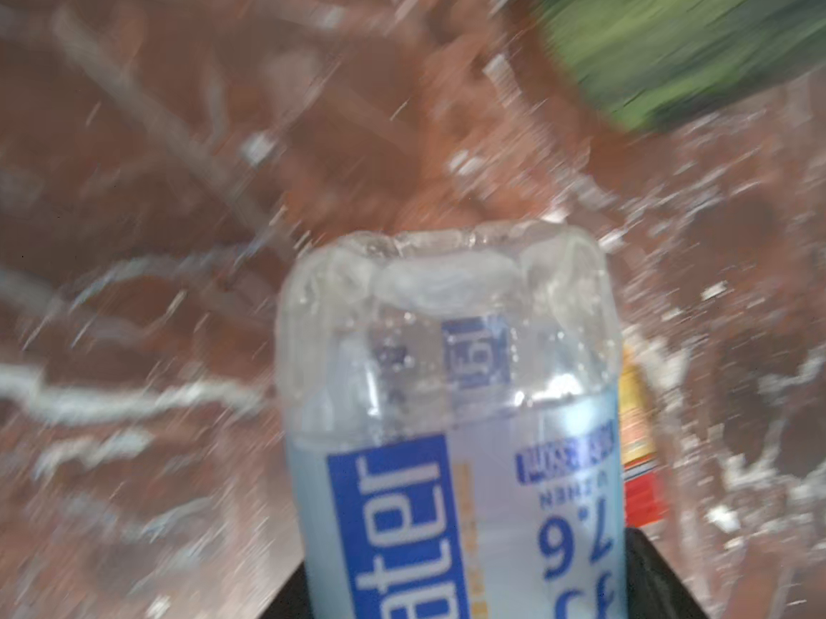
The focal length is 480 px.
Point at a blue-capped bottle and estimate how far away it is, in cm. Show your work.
Position in the image: (503, 601)
Opposite edges: (292, 476), (620, 468)
Span in pixels = √((620 − 292)² + (476 − 468)²) = 328 px
True span ≈ 4.6 cm
Distance = focal length × true span ÷ span in pixels = 480 × 4.6 ÷ 328 = 6.7 cm
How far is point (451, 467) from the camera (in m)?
0.063
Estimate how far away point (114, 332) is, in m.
0.206
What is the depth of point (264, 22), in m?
0.249
